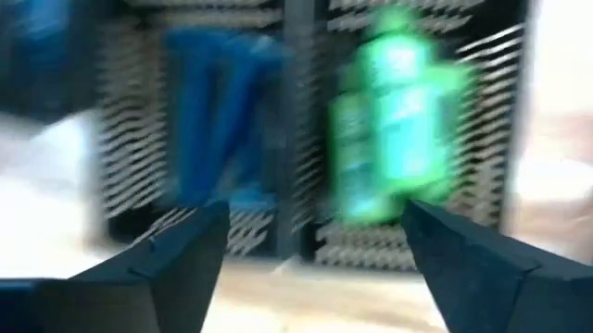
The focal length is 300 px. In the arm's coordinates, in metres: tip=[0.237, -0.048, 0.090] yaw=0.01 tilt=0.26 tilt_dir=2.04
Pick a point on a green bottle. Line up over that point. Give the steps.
Green bottle: at (393, 120)
Spot straight below the gripper: (326, 179)
Offset right in the picture ~ 0.036 m
Offset up in the picture ~ 0.036 m
Picture right, in the arm's axes = (cos(yaw), sin(yaw)) = (cos(0.01), sin(0.01)) = (1.000, 0.010)
Picture up, in the arm's axes = (-sin(yaw), cos(yaw)) = (-0.010, 1.000)
Move = offset right * picture right + offset up * picture up = 0.036 * (1.000, 0.010) + 0.036 * (-0.010, 1.000) = (0.036, 0.036) m
Goal = tip + move = (0.237, -0.048) + (0.036, 0.036) = (0.273, -0.012) m
Distance to move = sqrt(0.036**2 + 0.036**2) = 0.051 m
Lined up before moving (within 0.02 m)? 0.051 >= 0.02, so no
